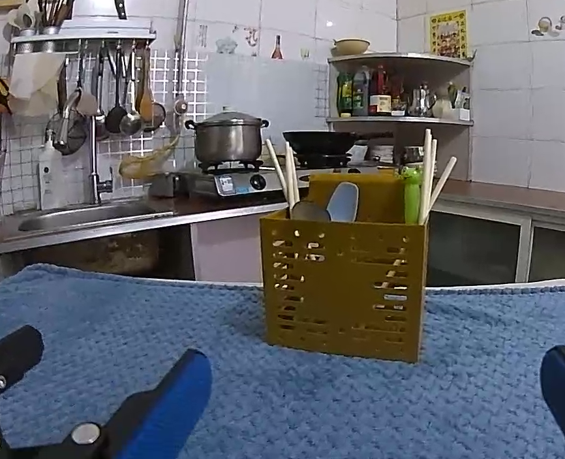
the surface at (218, 445) camera range (cm)	25.2
depth reading for the surface at (299, 324) (cm)	38.1
the surface at (380, 268) z-depth (cm)	33.9
sensor-to-surface at (563, 127) distance (cm)	145.2
